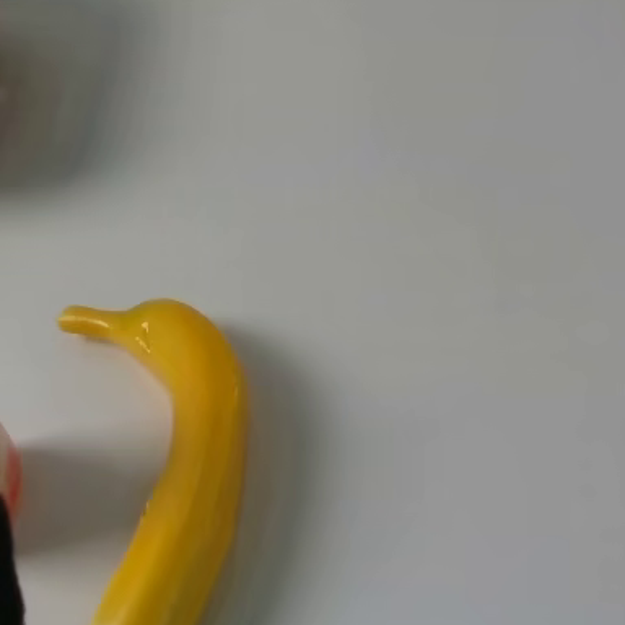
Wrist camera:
offset from gripper axis to the banana: left: 7 centimeters and down: 17 centimeters
end effector to the banana axial: 18 centimeters
